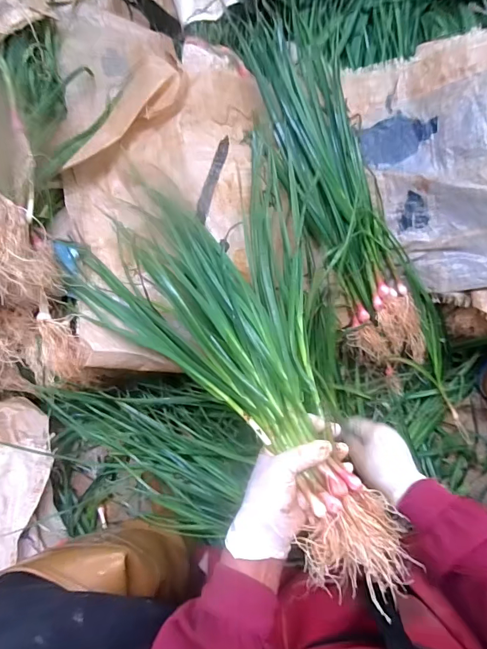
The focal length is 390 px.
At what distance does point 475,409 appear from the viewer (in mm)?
745

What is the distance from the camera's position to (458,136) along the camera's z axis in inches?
22.23

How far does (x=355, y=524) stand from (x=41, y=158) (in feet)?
1.950

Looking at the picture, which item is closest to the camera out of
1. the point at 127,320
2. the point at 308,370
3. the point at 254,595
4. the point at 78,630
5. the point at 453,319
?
the point at 78,630

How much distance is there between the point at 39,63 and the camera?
1.821 ft

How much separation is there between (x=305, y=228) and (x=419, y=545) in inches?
16.85

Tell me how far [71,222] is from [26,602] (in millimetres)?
498

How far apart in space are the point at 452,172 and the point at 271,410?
451 millimetres

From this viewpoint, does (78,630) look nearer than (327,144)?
Yes

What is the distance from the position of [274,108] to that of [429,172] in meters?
0.252

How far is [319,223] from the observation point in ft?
1.928

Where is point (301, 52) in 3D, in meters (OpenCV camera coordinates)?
(0.092, -0.435, 0.620)

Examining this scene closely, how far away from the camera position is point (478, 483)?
2.295 ft

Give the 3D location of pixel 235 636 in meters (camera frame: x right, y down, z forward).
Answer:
(-0.007, 0.257, 0.321)

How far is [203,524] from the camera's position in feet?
1.791

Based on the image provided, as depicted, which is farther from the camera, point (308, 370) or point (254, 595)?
point (308, 370)

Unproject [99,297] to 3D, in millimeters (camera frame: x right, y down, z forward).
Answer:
(-212, -39, 571)

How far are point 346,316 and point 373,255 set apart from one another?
104mm

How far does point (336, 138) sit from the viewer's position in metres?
0.599

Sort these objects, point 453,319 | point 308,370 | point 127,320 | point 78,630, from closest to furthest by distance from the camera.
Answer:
point 78,630, point 308,370, point 127,320, point 453,319

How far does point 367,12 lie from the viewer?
643mm

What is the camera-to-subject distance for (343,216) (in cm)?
58.7

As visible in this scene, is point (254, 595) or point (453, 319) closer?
point (254, 595)
